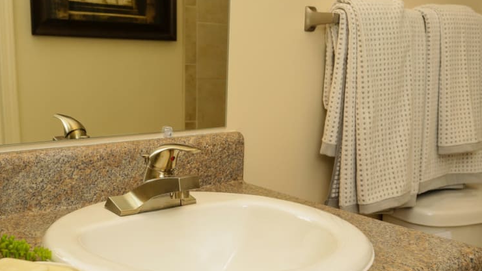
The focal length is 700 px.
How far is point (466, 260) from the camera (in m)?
0.821
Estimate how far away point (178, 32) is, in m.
1.121
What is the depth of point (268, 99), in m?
1.269
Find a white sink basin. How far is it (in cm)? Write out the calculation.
Pixel: (213, 249)
Edges: (43, 244), (371, 251)
Size in the image = √((371 - 43)² + (251 - 244)²) = 328 px
Actual size ≈ 43.7 cm
Depth = focal length × actual size / size in the image = 700 × 43.7 / 328 = 93.3 cm
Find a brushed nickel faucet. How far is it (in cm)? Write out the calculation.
Pixel: (158, 184)
Edges: (118, 214), (199, 151)
Size in the image = √((199 - 118)² + (214 - 151)²) = 103 px
Actual size ≈ 14.2 cm
Depth = focal length × actual size / size in the image = 700 × 14.2 / 103 = 96.5 cm
